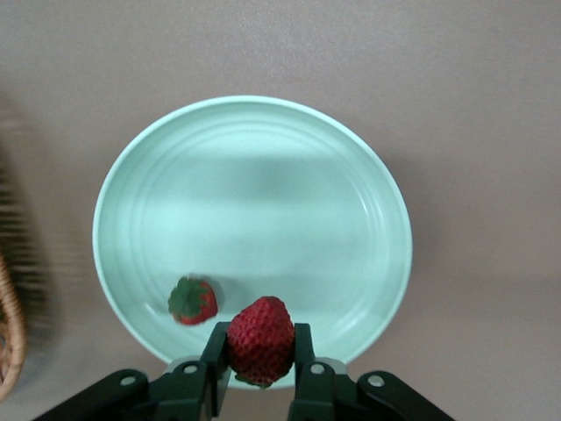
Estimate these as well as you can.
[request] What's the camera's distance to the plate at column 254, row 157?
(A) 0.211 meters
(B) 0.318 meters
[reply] A
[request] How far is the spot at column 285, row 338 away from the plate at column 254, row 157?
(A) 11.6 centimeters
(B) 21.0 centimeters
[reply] A
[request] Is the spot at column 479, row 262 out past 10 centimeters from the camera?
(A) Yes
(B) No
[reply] A
